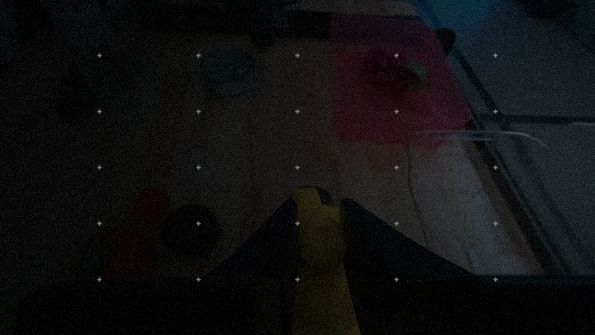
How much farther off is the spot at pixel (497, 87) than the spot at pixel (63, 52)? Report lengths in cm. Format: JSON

{"result_cm": 152.6}

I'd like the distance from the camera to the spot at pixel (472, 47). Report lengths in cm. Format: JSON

{"result_cm": 230.8}

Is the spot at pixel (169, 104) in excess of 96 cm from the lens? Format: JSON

{"result": false}

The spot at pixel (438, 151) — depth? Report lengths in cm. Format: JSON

{"result_cm": 45.8}

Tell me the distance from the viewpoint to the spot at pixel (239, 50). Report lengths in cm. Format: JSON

{"result_cm": 50.1}

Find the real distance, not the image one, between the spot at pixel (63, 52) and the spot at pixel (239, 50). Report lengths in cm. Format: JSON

{"result_cm": 29.8}

